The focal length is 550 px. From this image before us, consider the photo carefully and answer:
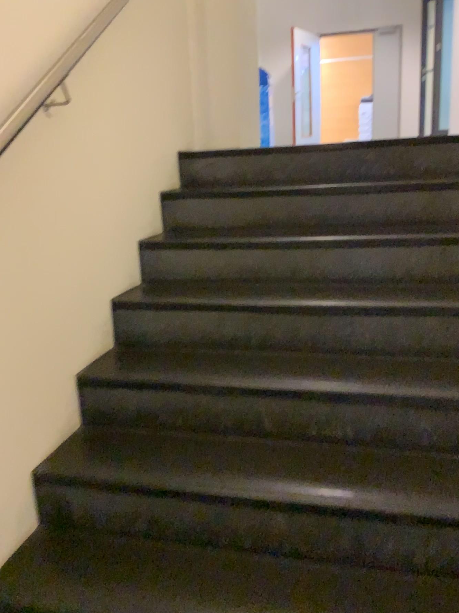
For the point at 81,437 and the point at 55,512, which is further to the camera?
the point at 81,437

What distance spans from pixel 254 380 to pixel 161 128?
132 centimetres

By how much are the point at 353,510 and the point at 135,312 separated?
3.15 feet

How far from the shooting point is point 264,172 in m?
2.43

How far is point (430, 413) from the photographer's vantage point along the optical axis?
1453 millimetres

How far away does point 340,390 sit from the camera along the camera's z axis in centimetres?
152

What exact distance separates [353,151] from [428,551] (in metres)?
1.65

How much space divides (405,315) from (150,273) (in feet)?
3.07

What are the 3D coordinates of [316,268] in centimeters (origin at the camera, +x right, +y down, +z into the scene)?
(31, -13, 195)

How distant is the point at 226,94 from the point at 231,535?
2.06m

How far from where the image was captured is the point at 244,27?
8.54 ft

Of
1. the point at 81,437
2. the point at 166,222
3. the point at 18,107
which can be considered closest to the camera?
the point at 18,107

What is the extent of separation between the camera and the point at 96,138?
1807mm

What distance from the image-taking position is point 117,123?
6.42 feet

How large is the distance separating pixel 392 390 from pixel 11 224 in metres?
1.08

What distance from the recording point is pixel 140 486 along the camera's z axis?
1.41 m

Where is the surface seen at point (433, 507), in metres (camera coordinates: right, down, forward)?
(0.47, 0.46, 1.28)

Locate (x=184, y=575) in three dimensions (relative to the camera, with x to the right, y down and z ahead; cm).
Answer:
(-11, 63, 132)

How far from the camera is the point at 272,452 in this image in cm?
152

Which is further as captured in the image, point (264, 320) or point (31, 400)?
point (264, 320)

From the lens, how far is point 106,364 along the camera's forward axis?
70.8 inches

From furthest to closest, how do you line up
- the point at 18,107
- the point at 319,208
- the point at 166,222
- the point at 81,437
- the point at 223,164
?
the point at 223,164, the point at 166,222, the point at 319,208, the point at 81,437, the point at 18,107

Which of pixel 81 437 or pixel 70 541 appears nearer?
pixel 70 541
